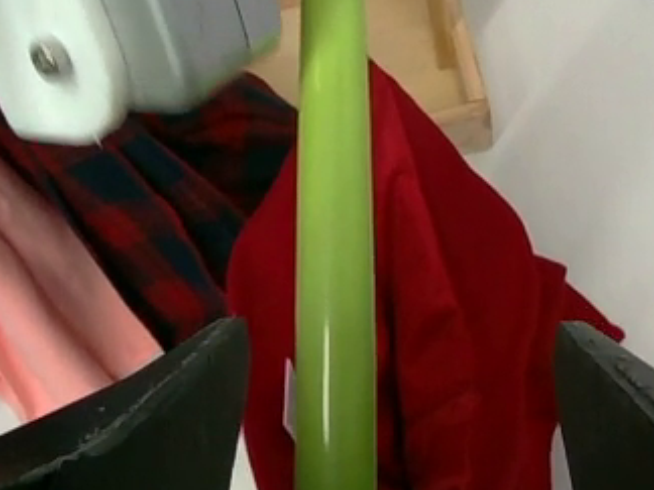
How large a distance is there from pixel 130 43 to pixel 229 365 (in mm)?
51

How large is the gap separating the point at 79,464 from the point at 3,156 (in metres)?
0.478

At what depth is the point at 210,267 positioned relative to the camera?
0.540 m

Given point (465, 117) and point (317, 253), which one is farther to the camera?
point (465, 117)

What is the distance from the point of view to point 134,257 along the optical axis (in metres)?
0.540

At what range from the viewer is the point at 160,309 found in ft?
1.873

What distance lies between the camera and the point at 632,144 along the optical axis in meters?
0.630

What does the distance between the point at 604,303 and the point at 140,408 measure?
0.540 meters

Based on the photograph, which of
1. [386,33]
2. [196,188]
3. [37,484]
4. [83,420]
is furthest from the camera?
[386,33]

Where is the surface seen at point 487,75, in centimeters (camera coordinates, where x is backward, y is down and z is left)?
(-68.7, -15.1, -14.3)

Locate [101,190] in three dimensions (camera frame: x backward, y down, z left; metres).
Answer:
(-0.502, -0.034, 0.138)

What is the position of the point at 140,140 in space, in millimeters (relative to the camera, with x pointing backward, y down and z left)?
(-492, -64, 113)

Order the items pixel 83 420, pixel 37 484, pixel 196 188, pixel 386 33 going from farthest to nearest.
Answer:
pixel 386 33
pixel 196 188
pixel 83 420
pixel 37 484

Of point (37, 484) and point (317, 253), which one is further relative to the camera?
point (317, 253)

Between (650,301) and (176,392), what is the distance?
54.2 cm

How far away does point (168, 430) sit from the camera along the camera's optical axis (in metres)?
0.100

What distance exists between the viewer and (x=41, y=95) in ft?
0.401

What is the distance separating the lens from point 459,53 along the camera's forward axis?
0.642 meters

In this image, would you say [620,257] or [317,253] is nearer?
[317,253]

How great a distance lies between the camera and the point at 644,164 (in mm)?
621

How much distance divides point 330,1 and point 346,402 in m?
0.069

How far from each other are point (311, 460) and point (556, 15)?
663 mm

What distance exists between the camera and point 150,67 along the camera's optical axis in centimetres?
11.4
